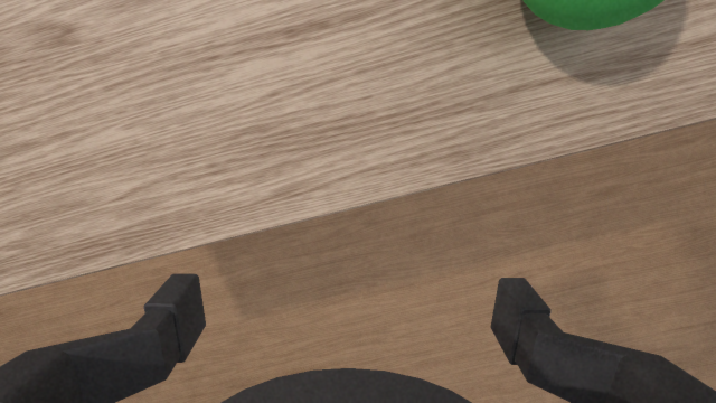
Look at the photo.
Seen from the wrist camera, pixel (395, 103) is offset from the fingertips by 2.4 cm right.
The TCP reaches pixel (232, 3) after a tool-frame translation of 5.6 cm left, 10.0 cm up and 9.6 cm forward.
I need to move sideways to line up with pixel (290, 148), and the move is 3.3 cm left.
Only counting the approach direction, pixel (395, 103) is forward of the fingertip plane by 9.8 cm.
